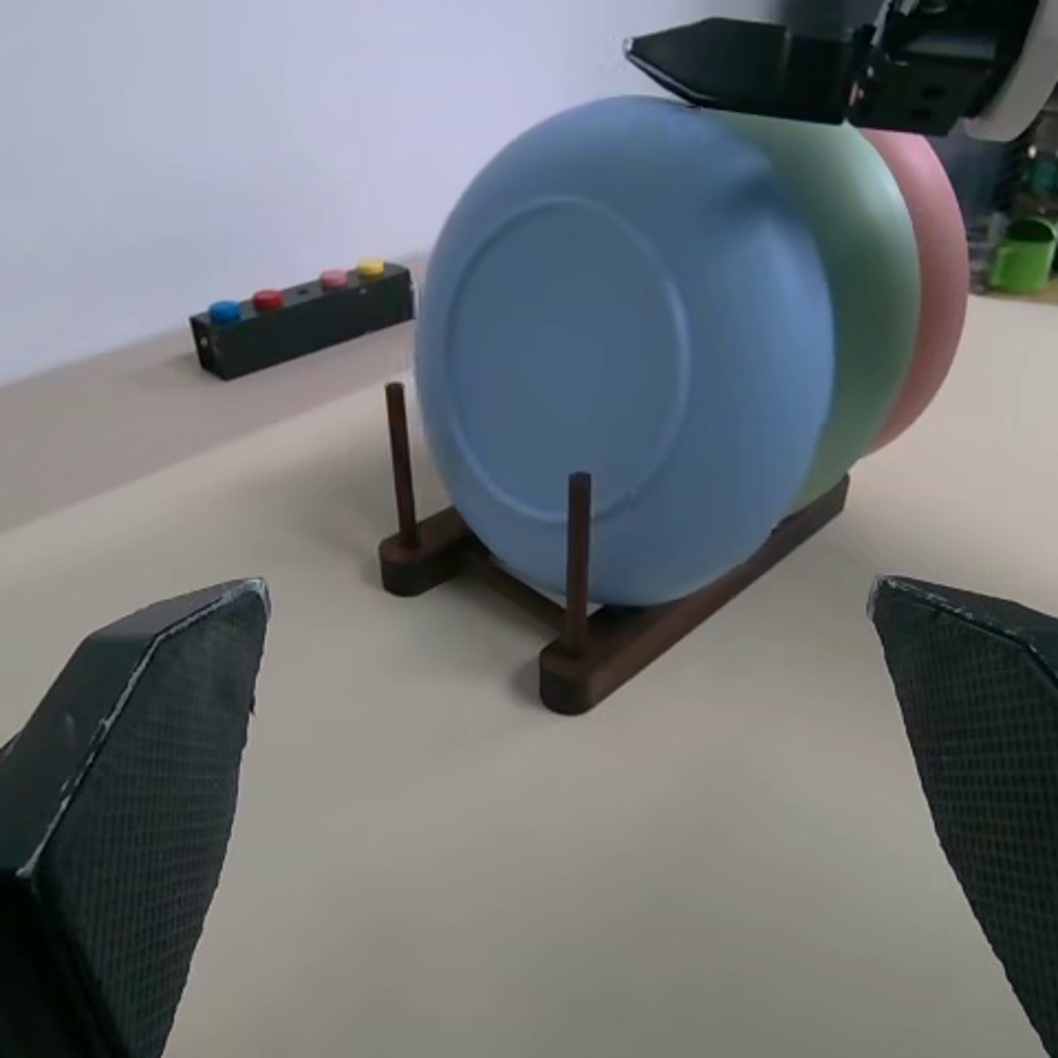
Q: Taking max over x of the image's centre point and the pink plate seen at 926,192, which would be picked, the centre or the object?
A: The object.
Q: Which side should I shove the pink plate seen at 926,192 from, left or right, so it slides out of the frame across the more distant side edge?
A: Right.
